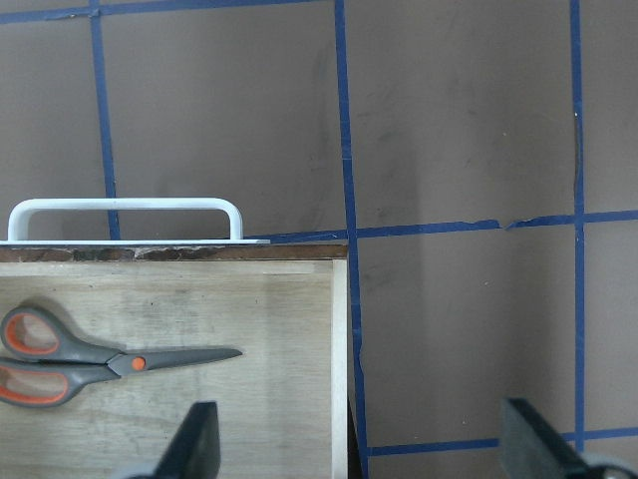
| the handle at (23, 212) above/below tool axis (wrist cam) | Up 6.2 cm. |
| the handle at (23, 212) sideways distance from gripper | Left 22.9 cm. |
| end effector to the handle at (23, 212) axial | 18.1 cm. |
